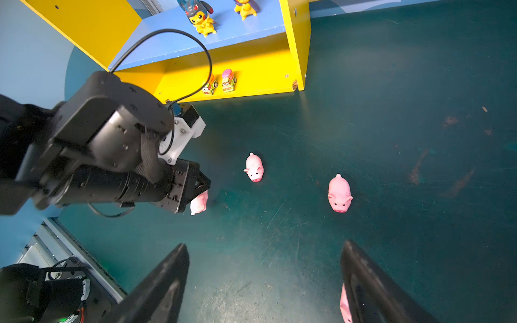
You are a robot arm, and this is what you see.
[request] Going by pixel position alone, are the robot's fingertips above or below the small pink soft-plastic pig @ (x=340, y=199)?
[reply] Below
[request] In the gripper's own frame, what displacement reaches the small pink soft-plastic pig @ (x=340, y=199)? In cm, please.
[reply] right 11.8, down 9.0 and forward 14.8
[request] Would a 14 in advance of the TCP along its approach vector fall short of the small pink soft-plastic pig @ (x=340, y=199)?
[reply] No
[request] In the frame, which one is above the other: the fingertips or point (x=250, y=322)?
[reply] The fingertips
